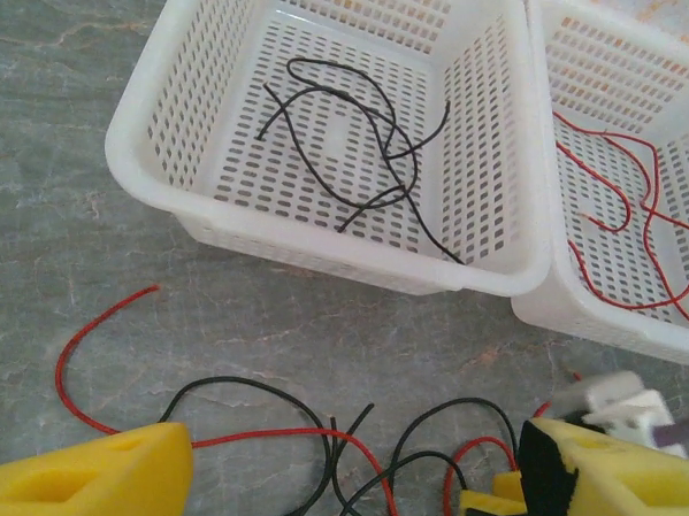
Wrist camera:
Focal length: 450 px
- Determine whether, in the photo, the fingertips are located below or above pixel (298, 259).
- below
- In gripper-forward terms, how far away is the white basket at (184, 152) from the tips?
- about 242 mm
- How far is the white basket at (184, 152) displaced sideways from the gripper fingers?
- left by 114 mm
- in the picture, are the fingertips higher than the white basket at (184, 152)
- no
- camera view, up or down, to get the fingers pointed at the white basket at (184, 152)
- up
